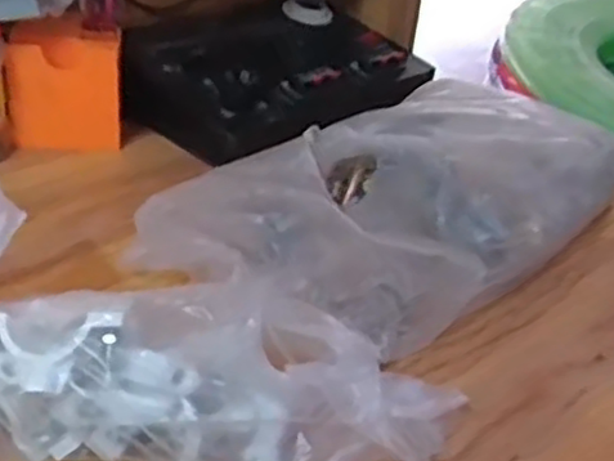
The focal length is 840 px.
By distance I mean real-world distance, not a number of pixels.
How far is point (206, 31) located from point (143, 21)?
67 millimetres

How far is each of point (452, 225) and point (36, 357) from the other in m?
0.333

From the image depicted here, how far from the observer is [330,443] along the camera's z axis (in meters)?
0.442

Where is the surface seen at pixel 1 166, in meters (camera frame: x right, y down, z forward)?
(-0.275, -0.057, 0.759)

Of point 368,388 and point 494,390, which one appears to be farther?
point 494,390

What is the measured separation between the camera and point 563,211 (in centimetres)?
67.8

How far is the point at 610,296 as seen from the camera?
0.664 m

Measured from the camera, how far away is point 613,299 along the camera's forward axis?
2.169 feet

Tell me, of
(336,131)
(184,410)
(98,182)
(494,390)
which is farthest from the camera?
(98,182)

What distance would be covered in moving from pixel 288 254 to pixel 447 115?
23.0 cm

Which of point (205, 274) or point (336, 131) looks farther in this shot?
point (336, 131)

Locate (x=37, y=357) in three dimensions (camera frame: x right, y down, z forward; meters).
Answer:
(-0.138, 0.065, 0.430)

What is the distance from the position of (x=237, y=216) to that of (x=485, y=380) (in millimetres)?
202

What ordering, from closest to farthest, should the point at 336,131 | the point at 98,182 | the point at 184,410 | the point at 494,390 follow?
the point at 184,410, the point at 494,390, the point at 336,131, the point at 98,182

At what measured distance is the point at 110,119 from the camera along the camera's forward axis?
0.772 metres

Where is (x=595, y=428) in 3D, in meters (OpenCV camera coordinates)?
(0.187, 0.128, 0.544)

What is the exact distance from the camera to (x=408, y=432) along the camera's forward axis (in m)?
0.473

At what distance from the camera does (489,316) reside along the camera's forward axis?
0.630 meters

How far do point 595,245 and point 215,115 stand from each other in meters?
0.356

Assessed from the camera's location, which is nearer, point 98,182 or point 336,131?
point 336,131

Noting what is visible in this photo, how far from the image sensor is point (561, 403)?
55.1 centimetres

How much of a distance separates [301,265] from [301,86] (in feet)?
0.963

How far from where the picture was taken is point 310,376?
1.459 ft
